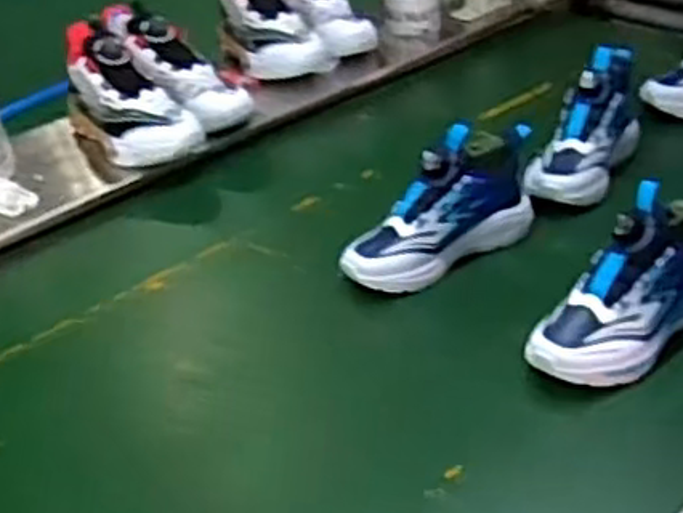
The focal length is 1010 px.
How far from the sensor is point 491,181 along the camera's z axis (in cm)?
102.9

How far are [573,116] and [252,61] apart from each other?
1.569 ft

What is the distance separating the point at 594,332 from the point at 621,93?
1.246ft

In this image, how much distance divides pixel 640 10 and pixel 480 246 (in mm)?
822

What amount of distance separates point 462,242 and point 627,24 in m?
0.839

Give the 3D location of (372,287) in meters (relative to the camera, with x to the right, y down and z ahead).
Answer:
(0.031, 0.033, 1.014)

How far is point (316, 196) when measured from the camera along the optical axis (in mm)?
1210

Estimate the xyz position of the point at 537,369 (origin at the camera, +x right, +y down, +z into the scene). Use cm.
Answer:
(17.0, 9.8, 86.4)

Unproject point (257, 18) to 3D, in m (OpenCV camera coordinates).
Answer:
(-0.112, -0.314, 1.420)

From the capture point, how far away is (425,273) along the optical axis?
102.2cm

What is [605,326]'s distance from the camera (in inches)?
34.08

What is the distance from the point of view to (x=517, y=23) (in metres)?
1.654

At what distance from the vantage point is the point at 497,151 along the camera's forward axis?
103.9 centimetres

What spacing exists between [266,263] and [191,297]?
93mm

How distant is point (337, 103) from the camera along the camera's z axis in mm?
1476

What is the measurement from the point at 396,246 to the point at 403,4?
609mm

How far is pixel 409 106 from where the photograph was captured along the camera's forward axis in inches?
59.12

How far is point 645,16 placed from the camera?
169.1cm
